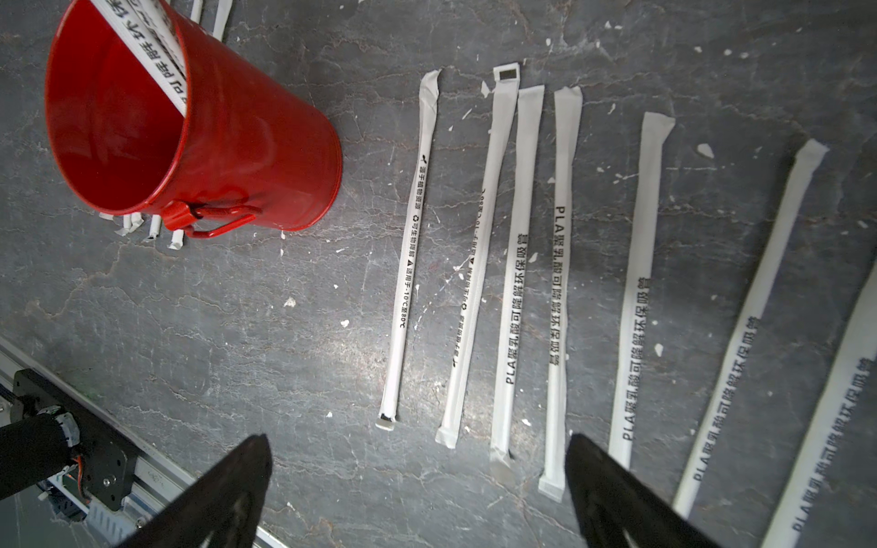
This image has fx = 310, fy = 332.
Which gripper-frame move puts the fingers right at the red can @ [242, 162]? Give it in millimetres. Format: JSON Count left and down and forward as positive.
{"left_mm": 91, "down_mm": -66, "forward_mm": 96}
